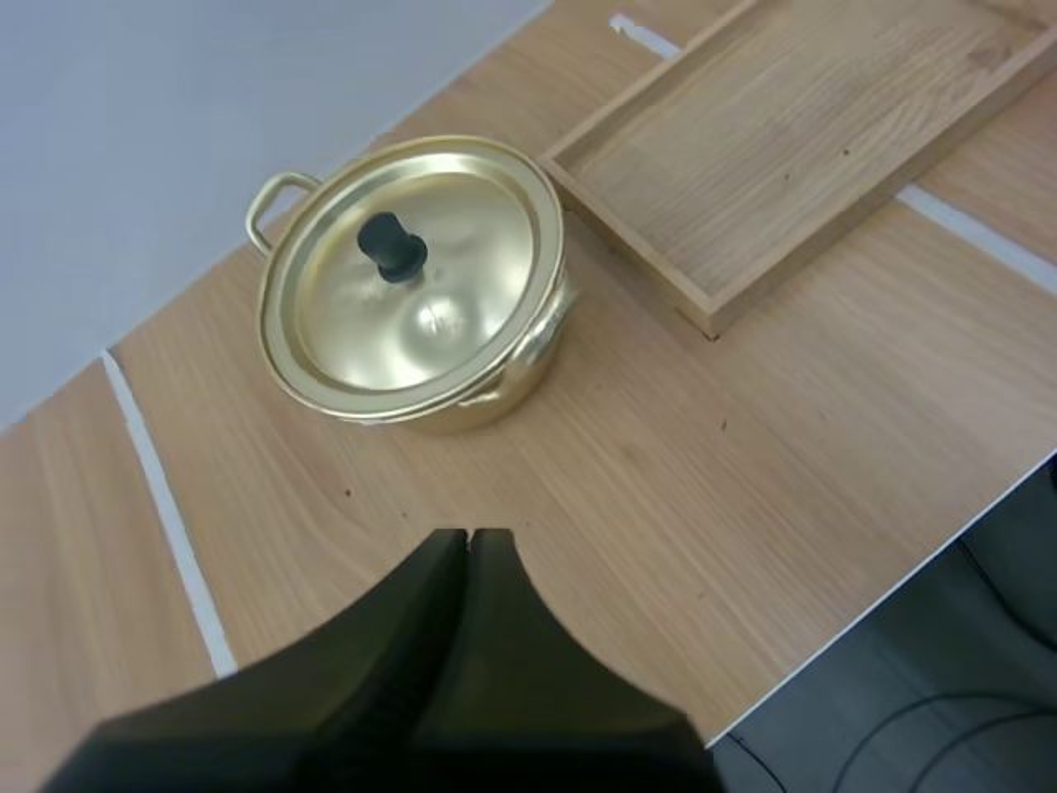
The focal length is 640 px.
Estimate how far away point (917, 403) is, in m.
0.279
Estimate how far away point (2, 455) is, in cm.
38.6
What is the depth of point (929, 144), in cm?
30.8
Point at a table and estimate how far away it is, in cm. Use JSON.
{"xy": [661, 479], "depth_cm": 29.4}
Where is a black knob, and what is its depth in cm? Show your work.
Location: (395, 245)
Edge pixels: (365, 222), (416, 274)
Span in pixels = √((416 - 365)² + (274 - 222)²) = 73 px
Actual span ≈ 3.0 cm
Distance = focal length × actual span / span in pixels = 640 × 3.0 / 73 = 26.3 cm
